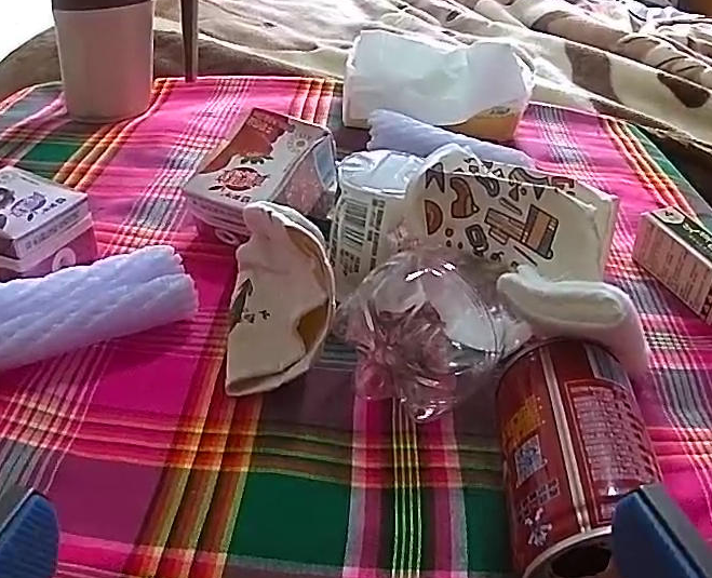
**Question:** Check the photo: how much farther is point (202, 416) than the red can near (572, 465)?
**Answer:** 6.8 cm.

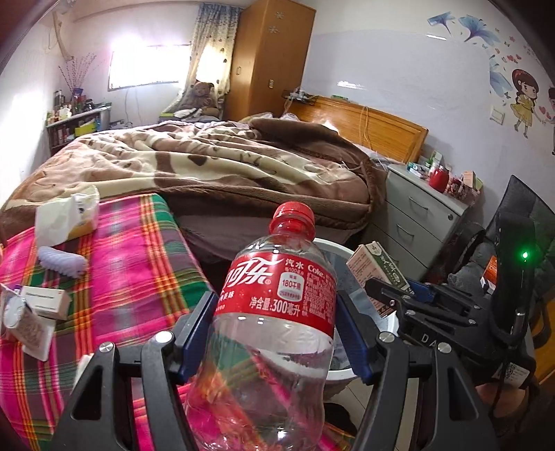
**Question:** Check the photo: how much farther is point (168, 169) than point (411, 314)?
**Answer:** 54.8 cm.

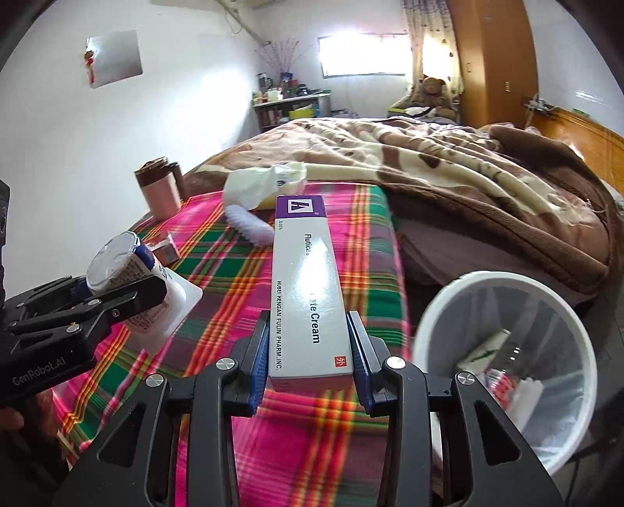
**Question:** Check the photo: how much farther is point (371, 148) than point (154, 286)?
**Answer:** 65.6 cm.

